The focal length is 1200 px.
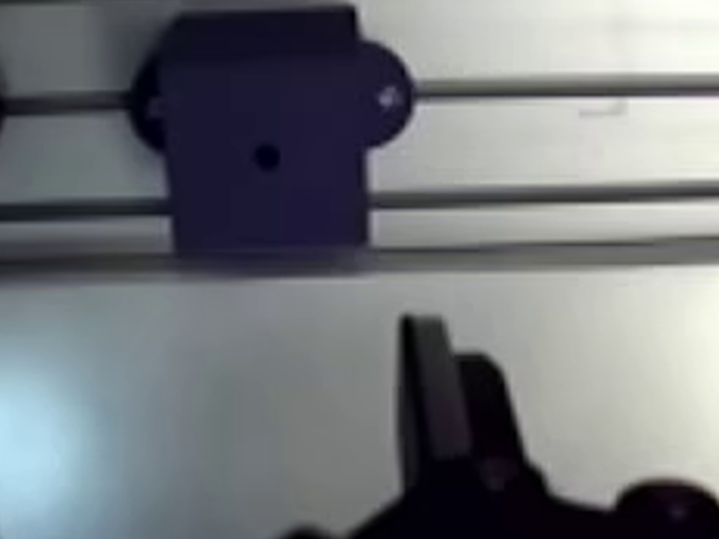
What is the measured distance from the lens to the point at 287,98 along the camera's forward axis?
42.7cm

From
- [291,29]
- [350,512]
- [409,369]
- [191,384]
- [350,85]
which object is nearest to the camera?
[409,369]

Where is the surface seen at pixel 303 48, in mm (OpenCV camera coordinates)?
(-21, -81, 436)

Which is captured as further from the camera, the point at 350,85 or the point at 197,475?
the point at 197,475

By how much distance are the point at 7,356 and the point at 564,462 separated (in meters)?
0.272

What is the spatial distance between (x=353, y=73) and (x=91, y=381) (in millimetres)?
215

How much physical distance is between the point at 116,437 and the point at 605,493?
243 mm

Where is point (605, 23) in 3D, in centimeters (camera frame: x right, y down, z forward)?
(10.3, -10.2, 48.7)

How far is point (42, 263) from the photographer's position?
20.90 inches

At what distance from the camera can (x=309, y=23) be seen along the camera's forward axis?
1.517 ft

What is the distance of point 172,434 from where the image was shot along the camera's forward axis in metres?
0.564

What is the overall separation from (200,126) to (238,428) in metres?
0.184

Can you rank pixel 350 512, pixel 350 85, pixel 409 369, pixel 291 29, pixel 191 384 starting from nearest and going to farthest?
pixel 409 369, pixel 350 85, pixel 291 29, pixel 191 384, pixel 350 512

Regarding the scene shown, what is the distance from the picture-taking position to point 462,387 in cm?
14.9

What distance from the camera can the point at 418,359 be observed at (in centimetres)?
15.2

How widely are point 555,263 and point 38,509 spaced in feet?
0.930

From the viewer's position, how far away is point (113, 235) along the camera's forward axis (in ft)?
1.732

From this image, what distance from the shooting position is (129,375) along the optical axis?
549 millimetres

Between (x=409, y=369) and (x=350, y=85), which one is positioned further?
(x=350, y=85)

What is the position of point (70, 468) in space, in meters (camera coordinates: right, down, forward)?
(-0.142, 0.099, 0.572)

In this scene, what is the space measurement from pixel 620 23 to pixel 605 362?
16.1cm

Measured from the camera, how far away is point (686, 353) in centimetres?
55.1

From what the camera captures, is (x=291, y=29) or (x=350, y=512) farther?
(x=350, y=512)
